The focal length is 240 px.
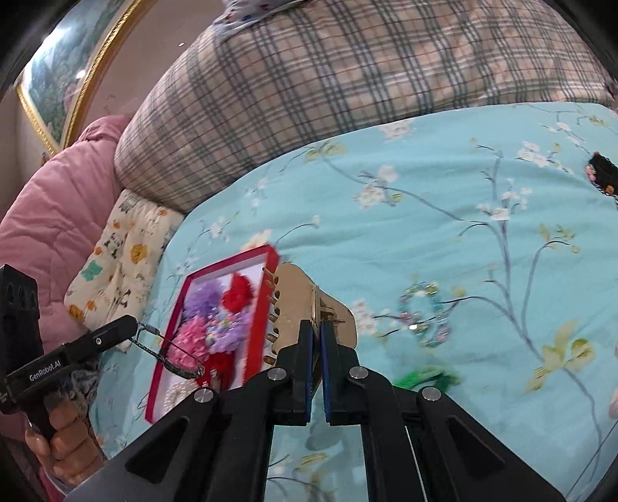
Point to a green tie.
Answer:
(425, 377)

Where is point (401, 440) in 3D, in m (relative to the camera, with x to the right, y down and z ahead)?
(0.024, 0.047, 0.048)

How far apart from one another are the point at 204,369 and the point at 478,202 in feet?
1.30

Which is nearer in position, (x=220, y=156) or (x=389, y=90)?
(x=389, y=90)

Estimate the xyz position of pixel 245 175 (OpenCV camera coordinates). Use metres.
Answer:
(-0.151, -0.198, 0.488)

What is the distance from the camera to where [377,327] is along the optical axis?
22.5 centimetres

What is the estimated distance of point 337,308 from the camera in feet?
0.48

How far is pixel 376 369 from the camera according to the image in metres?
0.20

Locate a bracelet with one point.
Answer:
(425, 315)

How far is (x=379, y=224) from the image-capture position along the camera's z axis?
0.29 metres

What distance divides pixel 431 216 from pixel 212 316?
33.6 centimetres

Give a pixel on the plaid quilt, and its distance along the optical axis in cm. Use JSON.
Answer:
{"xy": [348, 77], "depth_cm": 31.8}

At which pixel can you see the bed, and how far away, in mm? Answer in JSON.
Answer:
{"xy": [425, 174], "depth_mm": 278}

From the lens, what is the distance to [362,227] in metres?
0.30

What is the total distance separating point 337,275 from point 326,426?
0.554ft

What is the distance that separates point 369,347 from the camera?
0.22m

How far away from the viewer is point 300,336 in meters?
0.10

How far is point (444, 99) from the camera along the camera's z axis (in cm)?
30.3

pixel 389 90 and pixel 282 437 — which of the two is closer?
pixel 282 437

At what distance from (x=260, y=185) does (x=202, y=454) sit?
455 mm

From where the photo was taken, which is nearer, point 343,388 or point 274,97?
point 343,388
